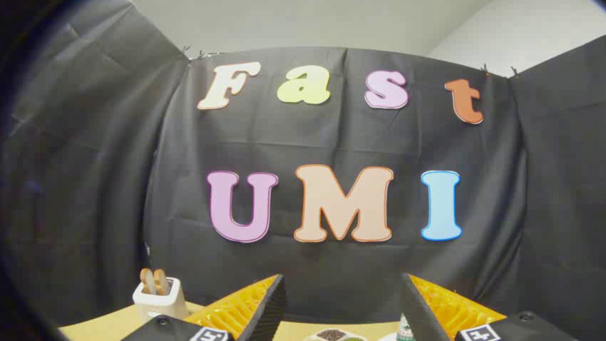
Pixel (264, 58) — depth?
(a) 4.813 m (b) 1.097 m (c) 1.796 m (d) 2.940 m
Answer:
(b)
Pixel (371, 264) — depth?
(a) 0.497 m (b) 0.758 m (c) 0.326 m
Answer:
(b)
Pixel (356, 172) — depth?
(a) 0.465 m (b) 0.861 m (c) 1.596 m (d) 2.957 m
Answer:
(b)
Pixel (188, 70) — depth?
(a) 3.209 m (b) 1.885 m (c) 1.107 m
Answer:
(c)
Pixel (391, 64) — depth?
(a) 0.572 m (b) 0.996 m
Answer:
(b)
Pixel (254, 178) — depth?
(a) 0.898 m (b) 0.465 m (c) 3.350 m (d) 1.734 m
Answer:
(a)
